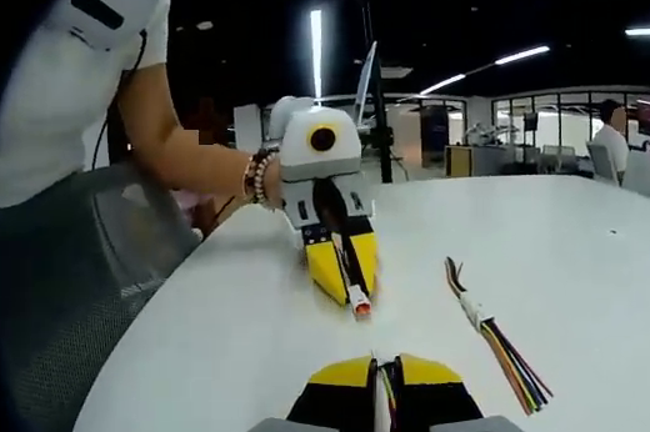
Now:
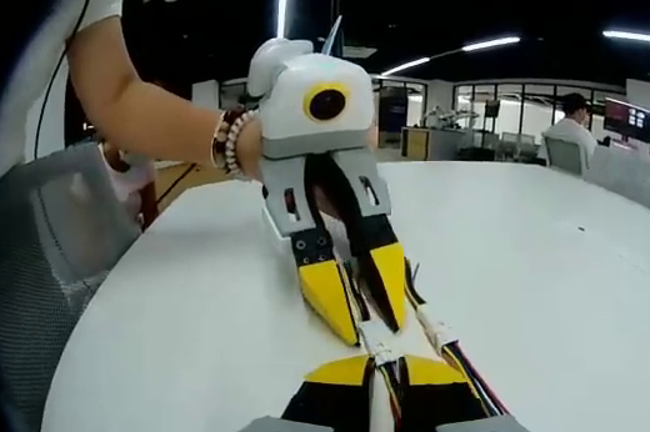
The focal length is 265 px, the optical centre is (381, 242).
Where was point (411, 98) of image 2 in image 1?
[452, 115]
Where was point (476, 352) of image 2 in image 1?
[506, 333]
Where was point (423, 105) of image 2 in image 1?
[463, 122]
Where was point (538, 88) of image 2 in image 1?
[573, 96]
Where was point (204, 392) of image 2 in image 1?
[267, 363]
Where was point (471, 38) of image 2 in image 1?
[503, 51]
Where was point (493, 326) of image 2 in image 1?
[521, 313]
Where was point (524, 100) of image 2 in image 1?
[561, 111]
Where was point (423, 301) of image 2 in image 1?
[464, 289]
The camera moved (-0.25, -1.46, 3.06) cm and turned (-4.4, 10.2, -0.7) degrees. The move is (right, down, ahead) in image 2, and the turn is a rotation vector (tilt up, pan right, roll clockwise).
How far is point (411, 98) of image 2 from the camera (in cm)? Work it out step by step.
Same point in image 1: (452, 115)
Lens distortion: too large to triangulate
Depth ~ 539.8 cm
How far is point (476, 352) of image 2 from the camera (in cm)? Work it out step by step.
Same point in image 1: (506, 333)
Lens distortion: too large to triangulate
Depth ~ 13.0 cm
